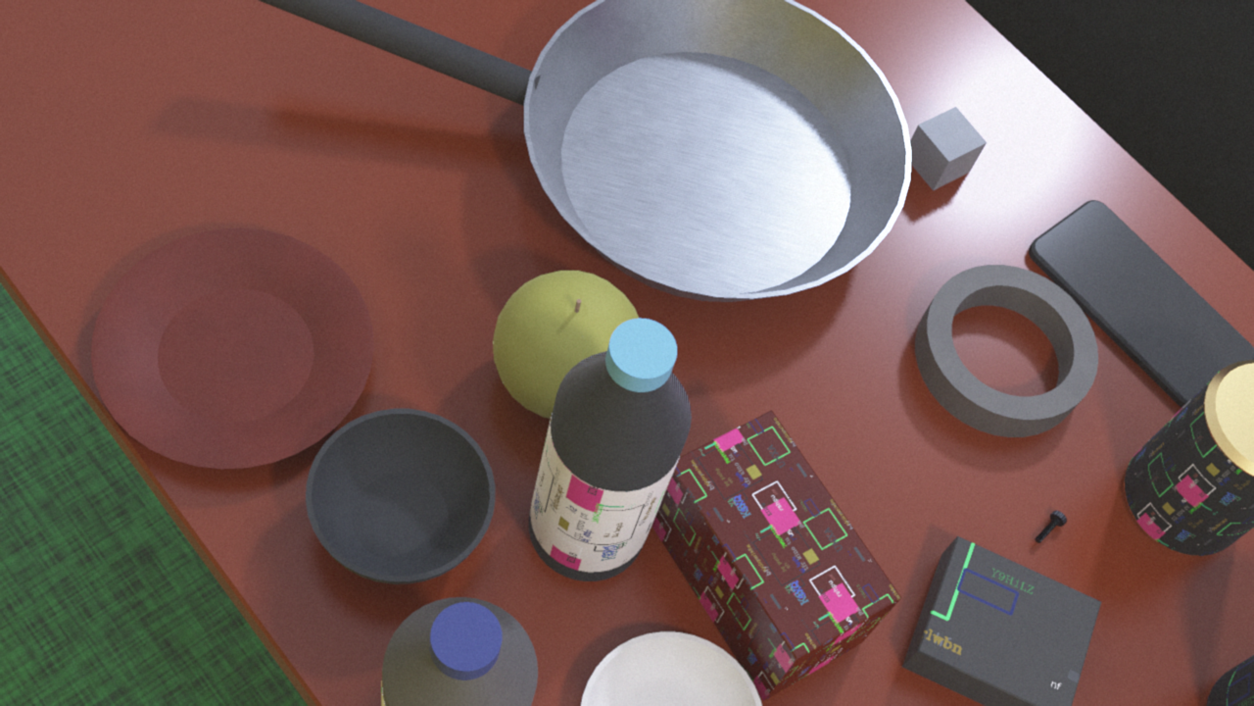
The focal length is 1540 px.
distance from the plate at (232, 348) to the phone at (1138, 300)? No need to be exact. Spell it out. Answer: fifty-five centimetres
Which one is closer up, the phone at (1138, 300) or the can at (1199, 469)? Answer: the can
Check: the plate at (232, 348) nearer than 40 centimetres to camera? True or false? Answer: false
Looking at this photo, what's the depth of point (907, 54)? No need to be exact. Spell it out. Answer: one hundred five centimetres
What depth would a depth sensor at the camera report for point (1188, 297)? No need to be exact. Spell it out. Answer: ninety-eight centimetres
